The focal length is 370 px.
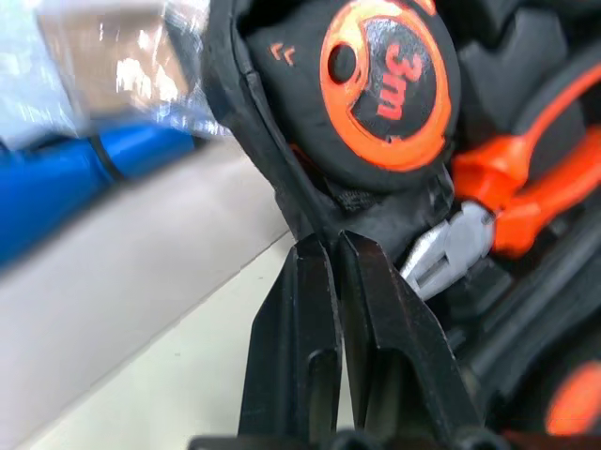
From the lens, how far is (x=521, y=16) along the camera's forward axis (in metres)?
0.12

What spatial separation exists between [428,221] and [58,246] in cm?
21.9

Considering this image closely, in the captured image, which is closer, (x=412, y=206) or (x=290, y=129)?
(x=290, y=129)

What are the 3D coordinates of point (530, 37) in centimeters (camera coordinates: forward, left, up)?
(11.8, -7.3, 6.1)

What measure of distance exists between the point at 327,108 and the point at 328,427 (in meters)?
0.07

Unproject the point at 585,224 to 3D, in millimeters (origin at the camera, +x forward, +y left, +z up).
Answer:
(118, -91, 0)

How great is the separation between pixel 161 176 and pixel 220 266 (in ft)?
0.34

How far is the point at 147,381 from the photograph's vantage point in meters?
0.15

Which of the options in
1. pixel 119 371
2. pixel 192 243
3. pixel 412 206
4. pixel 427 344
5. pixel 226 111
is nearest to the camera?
pixel 427 344

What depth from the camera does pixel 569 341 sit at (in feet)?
0.35

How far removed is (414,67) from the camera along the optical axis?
0.10m

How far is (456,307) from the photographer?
0.12 meters

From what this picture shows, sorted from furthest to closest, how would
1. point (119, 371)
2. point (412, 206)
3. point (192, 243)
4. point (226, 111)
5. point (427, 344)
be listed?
point (192, 243), point (119, 371), point (412, 206), point (226, 111), point (427, 344)

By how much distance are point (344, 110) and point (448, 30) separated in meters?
0.05

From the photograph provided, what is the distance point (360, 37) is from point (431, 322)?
0.07 metres

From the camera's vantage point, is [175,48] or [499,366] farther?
[175,48]

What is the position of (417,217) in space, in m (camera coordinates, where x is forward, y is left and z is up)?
(0.112, -0.035, 0.002)

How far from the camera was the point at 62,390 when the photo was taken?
0.515 ft

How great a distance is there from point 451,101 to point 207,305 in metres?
0.12

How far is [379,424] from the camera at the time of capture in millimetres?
65

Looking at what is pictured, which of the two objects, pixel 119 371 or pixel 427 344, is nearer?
pixel 427 344

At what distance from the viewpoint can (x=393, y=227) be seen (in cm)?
10.8

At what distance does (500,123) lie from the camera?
117 millimetres
